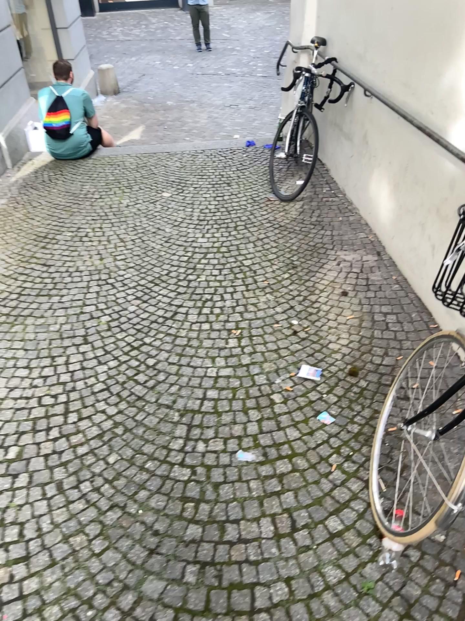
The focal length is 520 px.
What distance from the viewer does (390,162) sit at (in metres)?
3.02

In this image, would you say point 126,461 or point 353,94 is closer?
point 126,461

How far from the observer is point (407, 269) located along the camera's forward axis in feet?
9.36

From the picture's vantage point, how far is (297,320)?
2.71m

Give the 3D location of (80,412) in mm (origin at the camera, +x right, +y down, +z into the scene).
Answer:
(-649, 464, 2207)

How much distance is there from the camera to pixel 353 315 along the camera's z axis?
271cm

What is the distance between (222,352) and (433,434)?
1020mm

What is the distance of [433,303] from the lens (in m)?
2.49

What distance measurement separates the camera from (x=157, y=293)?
299cm

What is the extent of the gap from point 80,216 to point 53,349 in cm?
166

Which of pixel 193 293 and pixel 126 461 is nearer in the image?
pixel 126 461

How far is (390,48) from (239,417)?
7.27 ft

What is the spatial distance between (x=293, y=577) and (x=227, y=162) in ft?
12.7

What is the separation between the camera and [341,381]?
231 centimetres

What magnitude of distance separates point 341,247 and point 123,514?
2182 mm

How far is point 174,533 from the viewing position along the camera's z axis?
1.73 meters

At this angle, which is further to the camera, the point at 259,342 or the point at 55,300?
the point at 55,300

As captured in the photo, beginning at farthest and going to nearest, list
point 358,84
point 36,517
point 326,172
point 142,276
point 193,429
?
point 326,172 → point 358,84 → point 142,276 → point 193,429 → point 36,517

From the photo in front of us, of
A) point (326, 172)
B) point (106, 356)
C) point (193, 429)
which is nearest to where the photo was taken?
point (193, 429)

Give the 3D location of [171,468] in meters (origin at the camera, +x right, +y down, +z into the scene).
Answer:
(-0.23, 0.62, 1.95)

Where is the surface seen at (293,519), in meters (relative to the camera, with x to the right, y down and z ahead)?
(0.21, 0.73, 1.75)

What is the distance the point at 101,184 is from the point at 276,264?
2.07m

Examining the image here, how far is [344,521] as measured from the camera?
1726mm
